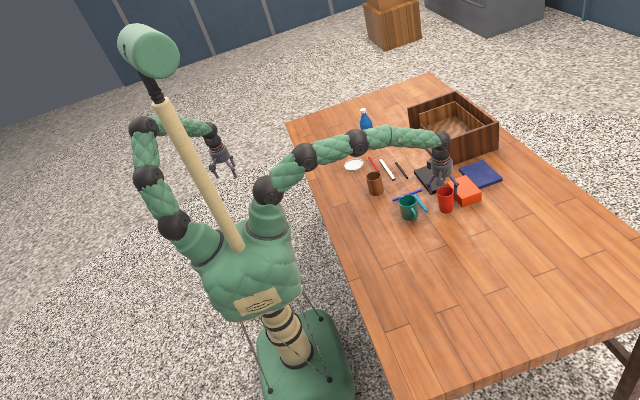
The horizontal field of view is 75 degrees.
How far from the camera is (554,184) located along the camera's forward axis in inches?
67.78

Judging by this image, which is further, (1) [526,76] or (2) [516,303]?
(1) [526,76]

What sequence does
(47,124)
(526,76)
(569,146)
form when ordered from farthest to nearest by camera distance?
(47,124) > (526,76) > (569,146)

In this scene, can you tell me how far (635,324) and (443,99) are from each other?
4.332 ft

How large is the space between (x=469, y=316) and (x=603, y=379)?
3.353 feet

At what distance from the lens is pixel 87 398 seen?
2.477 m

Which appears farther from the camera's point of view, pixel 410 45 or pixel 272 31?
pixel 272 31

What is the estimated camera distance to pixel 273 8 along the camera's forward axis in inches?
255.33

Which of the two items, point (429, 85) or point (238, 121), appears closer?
point (429, 85)

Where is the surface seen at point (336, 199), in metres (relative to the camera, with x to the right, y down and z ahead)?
(0.078, -0.002, 1.992)

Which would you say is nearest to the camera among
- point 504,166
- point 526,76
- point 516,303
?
point 516,303

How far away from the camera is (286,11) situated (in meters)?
6.557

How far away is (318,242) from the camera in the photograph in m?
2.975

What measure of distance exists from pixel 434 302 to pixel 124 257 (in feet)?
9.092

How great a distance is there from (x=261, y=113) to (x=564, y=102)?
2969 millimetres

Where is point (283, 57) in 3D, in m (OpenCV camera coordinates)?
(-0.511, -1.994, 5.877)

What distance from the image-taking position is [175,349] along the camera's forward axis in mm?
2586

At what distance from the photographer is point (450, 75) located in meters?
4.316

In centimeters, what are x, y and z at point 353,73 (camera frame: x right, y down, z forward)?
(39.3, -148.3, 492.4)

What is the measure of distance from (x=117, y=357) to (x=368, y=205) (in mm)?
1933

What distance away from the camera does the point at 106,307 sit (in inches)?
118.54

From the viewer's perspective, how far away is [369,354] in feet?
7.376

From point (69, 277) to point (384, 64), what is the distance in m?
3.851
